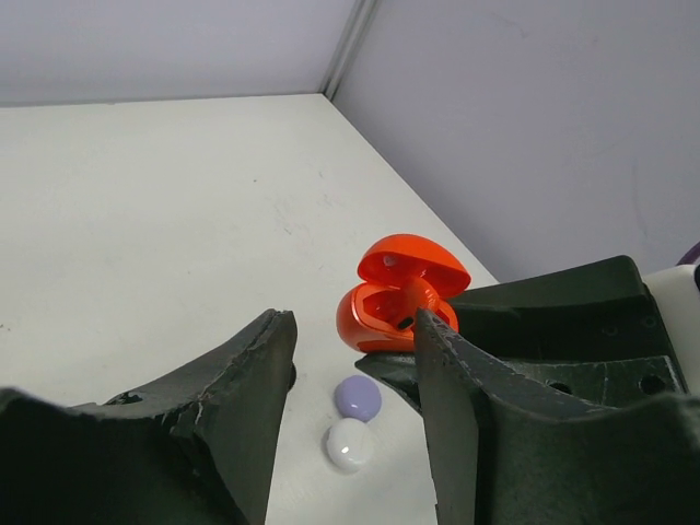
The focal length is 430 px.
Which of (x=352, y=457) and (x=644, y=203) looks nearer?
(x=352, y=457)

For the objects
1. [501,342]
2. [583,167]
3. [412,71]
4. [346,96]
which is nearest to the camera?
[501,342]

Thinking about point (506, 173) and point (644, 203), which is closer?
point (644, 203)

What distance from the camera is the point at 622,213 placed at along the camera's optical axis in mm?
593

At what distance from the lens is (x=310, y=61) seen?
79.8 cm

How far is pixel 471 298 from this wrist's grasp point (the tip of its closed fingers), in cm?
6.9

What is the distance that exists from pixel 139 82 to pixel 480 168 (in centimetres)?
54.3

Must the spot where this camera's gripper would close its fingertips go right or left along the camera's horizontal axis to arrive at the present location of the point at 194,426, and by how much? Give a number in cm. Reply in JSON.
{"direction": "left", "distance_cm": 2.4}

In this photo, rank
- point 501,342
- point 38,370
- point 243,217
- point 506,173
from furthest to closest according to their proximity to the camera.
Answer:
1. point 506,173
2. point 243,217
3. point 38,370
4. point 501,342

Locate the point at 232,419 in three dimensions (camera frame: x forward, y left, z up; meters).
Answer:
(0.084, 0.023, -0.030)

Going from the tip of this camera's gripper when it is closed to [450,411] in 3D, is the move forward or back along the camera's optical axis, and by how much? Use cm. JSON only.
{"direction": "back", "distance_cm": 5.8}

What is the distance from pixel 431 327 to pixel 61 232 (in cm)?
45.8

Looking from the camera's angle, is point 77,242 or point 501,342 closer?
point 501,342

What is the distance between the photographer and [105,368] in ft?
1.25

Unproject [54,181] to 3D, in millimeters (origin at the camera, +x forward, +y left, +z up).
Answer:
(476, 332, 96)

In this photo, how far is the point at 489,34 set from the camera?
0.65m

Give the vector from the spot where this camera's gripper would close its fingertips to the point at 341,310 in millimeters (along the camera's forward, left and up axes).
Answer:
(16, 3, 1)

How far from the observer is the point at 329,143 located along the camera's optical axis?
75.3 cm

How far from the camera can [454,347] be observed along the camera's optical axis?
0.344 ft

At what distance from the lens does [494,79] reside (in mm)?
658

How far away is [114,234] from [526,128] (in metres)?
0.58

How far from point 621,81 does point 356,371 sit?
503mm

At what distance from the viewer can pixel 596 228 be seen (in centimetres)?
62.1

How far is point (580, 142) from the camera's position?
0.60 meters

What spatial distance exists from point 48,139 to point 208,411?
1.903 ft

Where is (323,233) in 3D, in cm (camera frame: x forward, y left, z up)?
(60.5, 3.8, 4.7)

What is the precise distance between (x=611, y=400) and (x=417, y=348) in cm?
8.5
